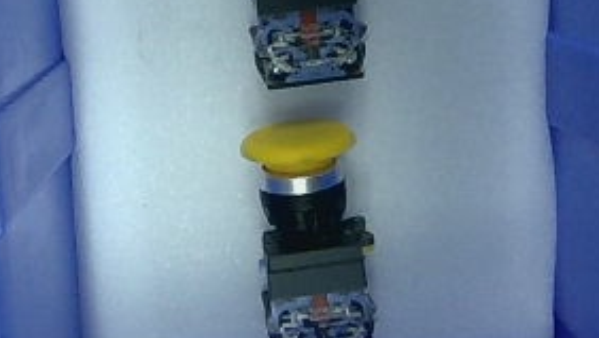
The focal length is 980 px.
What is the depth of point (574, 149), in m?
0.34
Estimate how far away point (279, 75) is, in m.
0.32
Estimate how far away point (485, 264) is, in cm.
36.2
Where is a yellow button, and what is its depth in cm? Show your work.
Pixel: (292, 149)
Edges: (243, 152), (351, 145)
Apparent size = sqrt((351 - 243)^2 + (152 - 145)^2) = 108 px
True size ≈ 3.6 cm
Depth = focal length * true size / apparent size = 980 * 3.6 / 108 = 32.7 cm
